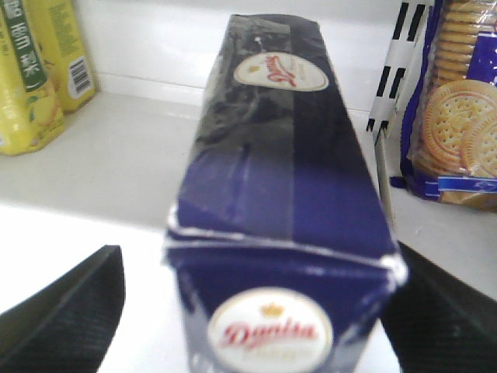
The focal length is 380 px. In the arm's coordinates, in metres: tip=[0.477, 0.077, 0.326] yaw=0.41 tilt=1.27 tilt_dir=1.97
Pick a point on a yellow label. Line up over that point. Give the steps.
Yellow label: at (54, 19)
Where the gripper would land: (249, 269)
Gap right in the picture: about -0.150 m
Gap up in the picture: about 0.235 m
Picture right, in the arm's axes = (cos(yaw), sin(yaw)) = (cos(0.41), sin(0.41)) = (0.917, 0.399)
Picture up, in the arm's axes = (-sin(yaw), cos(yaw)) = (-0.399, 0.917)
Move = gap right * picture right + gap up * picture up = -0.150 * (0.917, 0.399) + 0.235 * (-0.399, 0.917) = (-0.231, 0.156) m
Goal = tip + move = (0.477, 0.077) + (-0.231, 0.156) = (0.246, 0.233) m
Distance to move = sqrt((-0.231)^2 + 0.156^2) = 0.279 m
Already lined up (within 0.02 m)? 0.279 >= 0.02, so no
